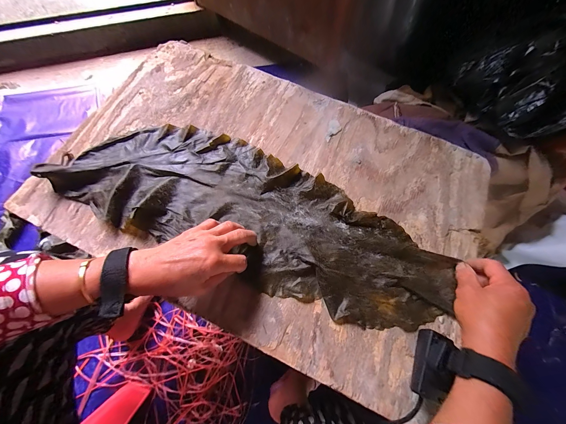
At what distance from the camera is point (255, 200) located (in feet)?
1.27

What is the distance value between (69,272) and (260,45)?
3.791 feet

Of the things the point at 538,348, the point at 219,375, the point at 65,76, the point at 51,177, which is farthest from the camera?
the point at 65,76

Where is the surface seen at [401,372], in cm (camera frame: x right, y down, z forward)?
(15.2, 20.6, 30.4)

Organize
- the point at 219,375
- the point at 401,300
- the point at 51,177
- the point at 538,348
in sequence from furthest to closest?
the point at 538,348, the point at 219,375, the point at 51,177, the point at 401,300

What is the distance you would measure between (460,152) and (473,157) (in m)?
0.03

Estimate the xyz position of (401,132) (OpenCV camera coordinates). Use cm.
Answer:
(22.5, -15.1, 45.1)

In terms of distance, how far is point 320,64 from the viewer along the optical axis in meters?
1.01

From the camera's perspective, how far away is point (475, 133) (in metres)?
0.64

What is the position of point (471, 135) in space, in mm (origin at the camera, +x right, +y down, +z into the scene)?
(513, -209, 648)

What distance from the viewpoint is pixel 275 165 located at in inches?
15.92

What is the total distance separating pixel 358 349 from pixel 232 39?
1.34 metres

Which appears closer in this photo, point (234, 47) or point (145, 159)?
point (145, 159)

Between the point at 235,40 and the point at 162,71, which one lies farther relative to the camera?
the point at 235,40

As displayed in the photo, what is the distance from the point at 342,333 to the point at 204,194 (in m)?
0.29

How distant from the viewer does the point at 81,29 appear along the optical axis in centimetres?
102.8

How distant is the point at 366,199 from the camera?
15.53 inches

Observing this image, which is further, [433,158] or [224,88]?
[224,88]

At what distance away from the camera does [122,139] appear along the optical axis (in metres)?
0.43

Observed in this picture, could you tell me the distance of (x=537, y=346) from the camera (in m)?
0.69

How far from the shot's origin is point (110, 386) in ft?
2.03

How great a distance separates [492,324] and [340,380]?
0.18 metres

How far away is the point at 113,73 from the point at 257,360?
128.2 cm
